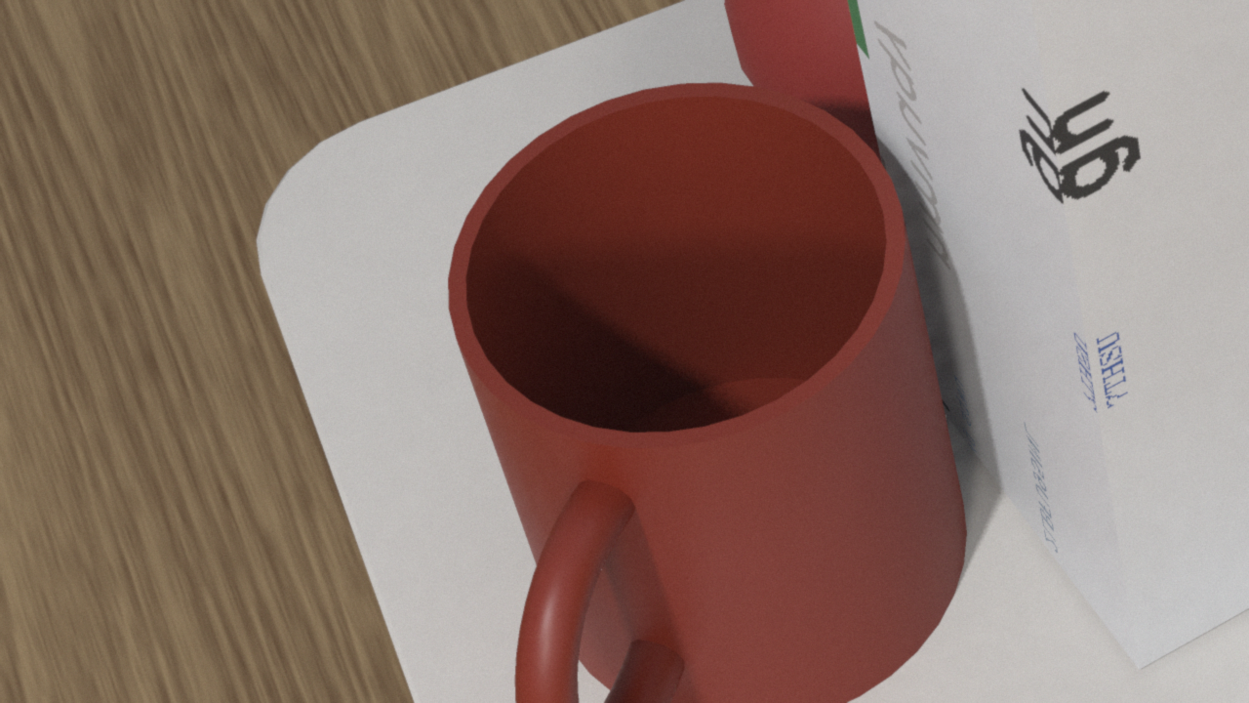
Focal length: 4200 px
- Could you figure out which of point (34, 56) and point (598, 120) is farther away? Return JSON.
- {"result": "point (34, 56)"}
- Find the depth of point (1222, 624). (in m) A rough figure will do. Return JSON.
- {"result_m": 0.71}
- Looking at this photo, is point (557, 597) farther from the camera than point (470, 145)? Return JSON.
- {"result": false}
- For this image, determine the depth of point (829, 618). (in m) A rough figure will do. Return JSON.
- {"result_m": 0.69}
